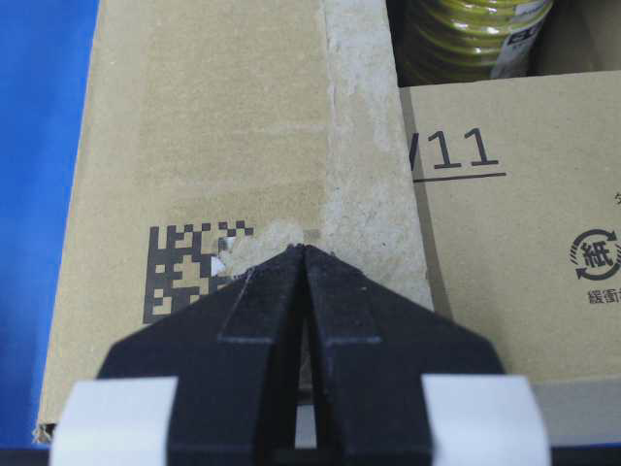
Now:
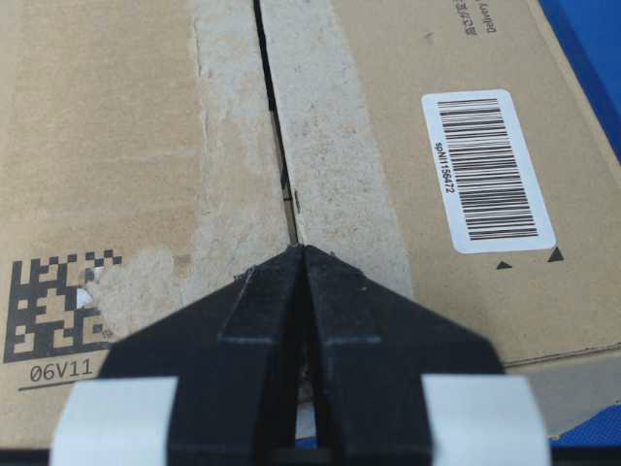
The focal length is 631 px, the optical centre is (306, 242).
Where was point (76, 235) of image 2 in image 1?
[209, 204]
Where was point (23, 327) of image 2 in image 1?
[161, 291]
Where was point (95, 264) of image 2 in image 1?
[228, 234]
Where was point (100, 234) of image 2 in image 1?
[232, 205]
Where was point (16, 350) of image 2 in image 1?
[154, 312]
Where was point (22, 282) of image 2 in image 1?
[159, 247]
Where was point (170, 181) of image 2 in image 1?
[299, 155]
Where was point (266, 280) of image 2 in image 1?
on the gripper
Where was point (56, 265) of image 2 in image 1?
[191, 233]
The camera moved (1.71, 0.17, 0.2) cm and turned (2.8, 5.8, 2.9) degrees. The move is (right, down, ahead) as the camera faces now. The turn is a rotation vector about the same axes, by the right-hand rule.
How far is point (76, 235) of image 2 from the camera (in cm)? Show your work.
Match in image 1: (209, 204)
Lens distortion: small
Without the rotation = (209, 204) rotated by (-2.8, -5.8, -2.9) degrees = (142, 241)
Shift in x = 142 - 76 = 66 px
Pixels from centre = 142 - 306 = -164 px
Depth = (focal length · move right - pixels from centre · move ahead) / shift = (631 · 1.71 - (-164) · 0.2) / 66 = (1079.01 - (-32.8)) / 66 = 1111.81 / 66 = 16.8 cm
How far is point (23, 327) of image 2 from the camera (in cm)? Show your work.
Match in image 1: (161, 291)
Lens distortion: small
Without the rotation = (161, 291) rotated by (-2.8, -5.8, -2.9) degrees = (95, 333)
Shift in x = 95 - 23 = 72 px
Pixels from centre = 95 - 306 = -211 px
Depth = (focal length · move right - pixels from centre · move ahead) / shift = (631 · 1.71 - (-211) · 0.2) / 72 = (1079.01 - (-42.2)) / 72 = 1121.21 / 72 = 15.6 cm
